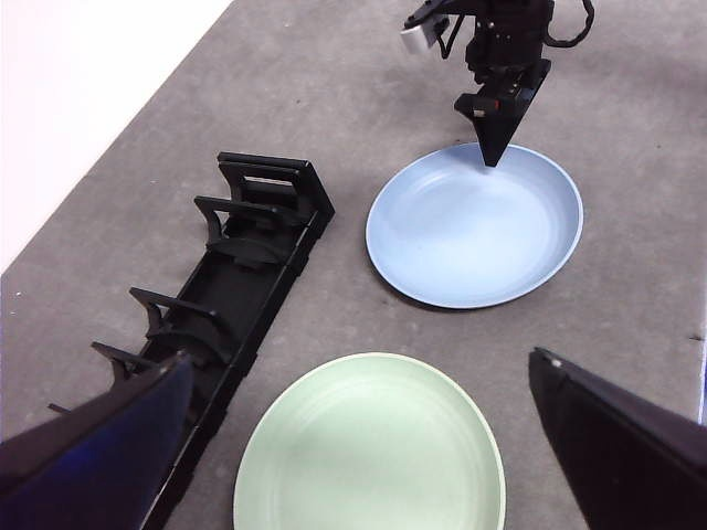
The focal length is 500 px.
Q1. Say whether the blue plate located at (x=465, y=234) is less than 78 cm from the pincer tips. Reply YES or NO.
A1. YES.

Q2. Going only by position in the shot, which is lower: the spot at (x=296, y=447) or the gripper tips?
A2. The spot at (x=296, y=447).

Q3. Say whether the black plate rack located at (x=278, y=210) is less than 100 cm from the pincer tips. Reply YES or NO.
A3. YES.

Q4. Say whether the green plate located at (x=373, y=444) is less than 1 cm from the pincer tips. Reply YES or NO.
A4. NO.

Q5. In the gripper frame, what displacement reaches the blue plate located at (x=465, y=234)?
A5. 10.1 cm right / 7.1 cm down / 35.5 cm forward.

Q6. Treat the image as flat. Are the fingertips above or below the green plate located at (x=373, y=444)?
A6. Above.

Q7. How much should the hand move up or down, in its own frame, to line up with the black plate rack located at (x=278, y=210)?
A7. 5.4 cm down.

